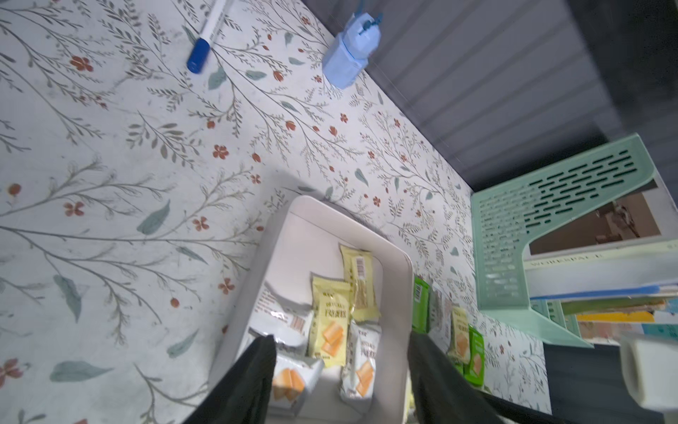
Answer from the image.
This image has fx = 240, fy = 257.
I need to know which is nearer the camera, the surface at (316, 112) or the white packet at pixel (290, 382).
Measured from the camera, the closer of the surface at (316, 112) and the white packet at pixel (290, 382) is the white packet at pixel (290, 382).

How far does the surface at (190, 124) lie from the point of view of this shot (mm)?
The surface at (190, 124) has a depth from the camera of 252 mm.

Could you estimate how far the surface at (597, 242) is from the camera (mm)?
Along the camera's viewing axis, the surface at (597, 242) is 372 mm out.

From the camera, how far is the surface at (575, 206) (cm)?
The z-distance from the camera to the surface at (575, 206) is 41.0 cm.

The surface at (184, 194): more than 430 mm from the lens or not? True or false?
false

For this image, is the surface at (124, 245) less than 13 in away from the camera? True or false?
true

